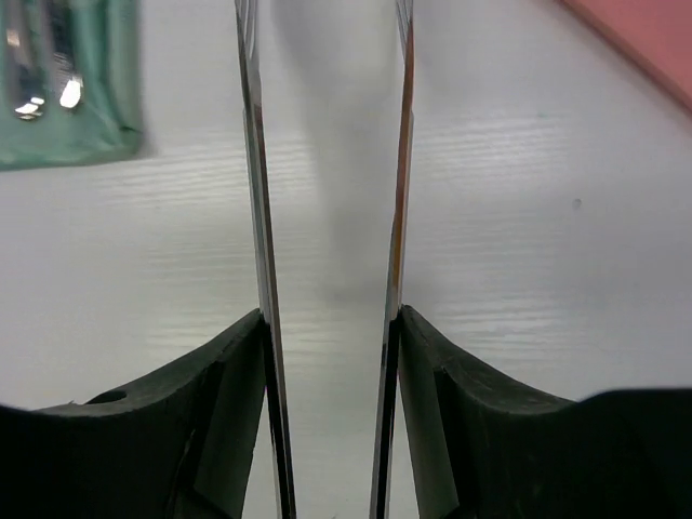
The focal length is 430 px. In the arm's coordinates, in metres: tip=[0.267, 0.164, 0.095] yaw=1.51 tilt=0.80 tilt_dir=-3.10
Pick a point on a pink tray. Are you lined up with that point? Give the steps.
Pink tray: at (648, 43)
Where the gripper would land if lowered straight down: (353, 290)
Offset right in the image ≈ 0.133 m
Offset up in the image ≈ 0.109 m
Image right, in the arm's axes = (cos(yaw), sin(yaw)) = (cos(1.51), sin(1.51)) = (0.061, 0.998)
Image up, in the arm's axes = (-sin(yaw), cos(yaw)) = (-0.998, 0.061)
Move = offset right × image right + offset up × image up = 0.133 × (0.061, 0.998) + 0.109 × (-0.998, 0.061) = (-0.101, 0.139) m
New position = tip + move = (0.267, 0.164) + (-0.101, 0.139) = (0.166, 0.303) m
Length of the move = √((-0.101)² + 0.139²) = 0.172 m
Lined up (within 0.02 m)? 0.172 ≥ 0.02, so no
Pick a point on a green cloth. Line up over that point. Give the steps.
Green cloth: at (65, 119)
Where the gripper would land if lowered straight down: (353, 290)
Offset right in the image ≈ -0.144 m
Offset up in the image ≈ 0.088 m
Image right, in the arm's axes = (cos(yaw), sin(yaw)) = (cos(1.51), sin(1.51)) = (0.061, 0.998)
Image up, in the arm's axes = (-sin(yaw), cos(yaw)) = (-0.998, 0.061)
Move = offset right × image right + offset up × image up = -0.144 × (0.061, 0.998) + 0.088 × (-0.998, 0.061) = (-0.097, -0.138) m
New position = tip + move = (0.267, 0.164) + (-0.097, -0.138) = (0.170, 0.026) m
Length of the move = √((-0.097)² + (-0.138)²) = 0.169 m
Lined up already (within 0.02 m)? 0.169 ≥ 0.02, so no
